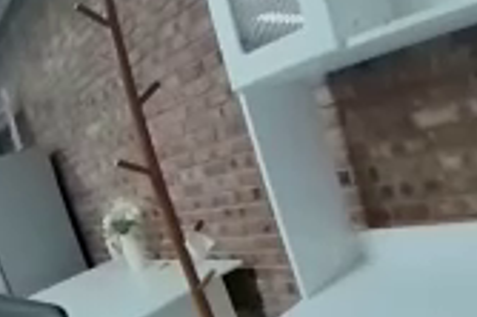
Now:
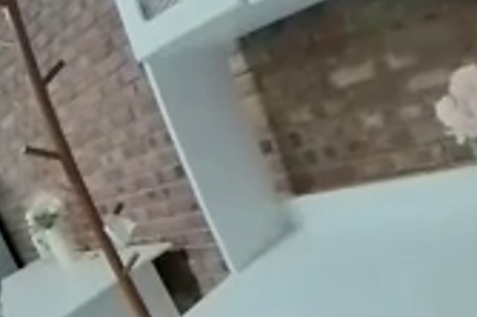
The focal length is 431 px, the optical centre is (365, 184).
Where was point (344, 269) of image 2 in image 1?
[415, 306]
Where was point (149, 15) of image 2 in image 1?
[249, 48]
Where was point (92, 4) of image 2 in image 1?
[185, 28]
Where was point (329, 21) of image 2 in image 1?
[416, 62]
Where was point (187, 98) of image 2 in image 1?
[275, 127]
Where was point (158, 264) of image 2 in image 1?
[226, 279]
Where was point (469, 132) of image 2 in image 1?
out of view
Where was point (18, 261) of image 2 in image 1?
[88, 261]
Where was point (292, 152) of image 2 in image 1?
[370, 186]
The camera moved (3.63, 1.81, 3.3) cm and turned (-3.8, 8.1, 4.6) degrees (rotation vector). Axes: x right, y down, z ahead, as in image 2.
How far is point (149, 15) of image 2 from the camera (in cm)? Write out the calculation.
Same point in image 1: (249, 48)
Lens distortion: too large to triangulate
Depth by eye ≈ 75.5 cm
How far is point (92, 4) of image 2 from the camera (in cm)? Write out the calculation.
Same point in image 1: (185, 28)
Lens distortion: too large to triangulate
Depth by eye ≈ 121.5 cm
